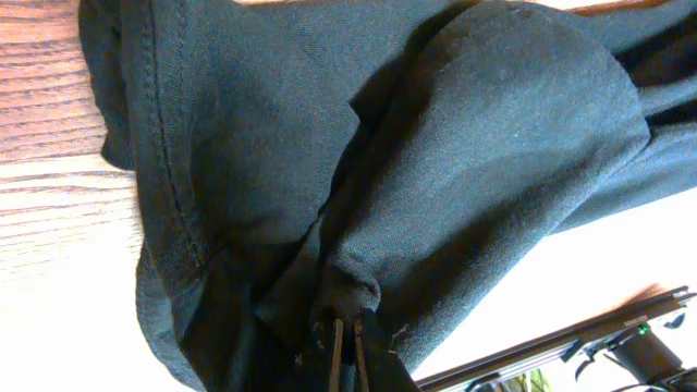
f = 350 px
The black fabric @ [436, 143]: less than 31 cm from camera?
Yes.

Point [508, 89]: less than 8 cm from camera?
No.

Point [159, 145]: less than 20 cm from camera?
Yes.

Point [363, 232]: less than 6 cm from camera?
No.

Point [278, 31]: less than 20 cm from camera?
Yes.

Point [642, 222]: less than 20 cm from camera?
No.

